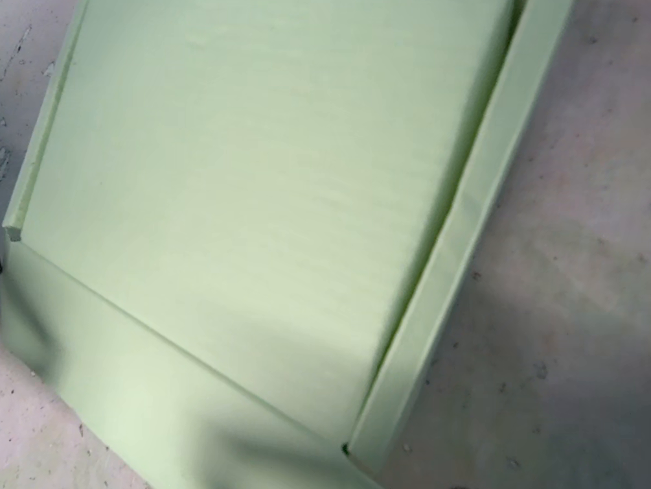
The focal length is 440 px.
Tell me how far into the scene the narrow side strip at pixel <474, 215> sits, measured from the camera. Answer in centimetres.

About 9.7cm.

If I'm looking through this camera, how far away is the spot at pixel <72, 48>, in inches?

About 6.2in.

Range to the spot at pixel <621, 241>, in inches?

About 4.9in.

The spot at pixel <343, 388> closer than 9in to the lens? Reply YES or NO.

YES.

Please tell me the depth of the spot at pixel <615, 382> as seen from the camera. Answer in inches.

About 4.7in.

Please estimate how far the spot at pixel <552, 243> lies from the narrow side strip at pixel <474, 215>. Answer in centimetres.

About 4.6cm.

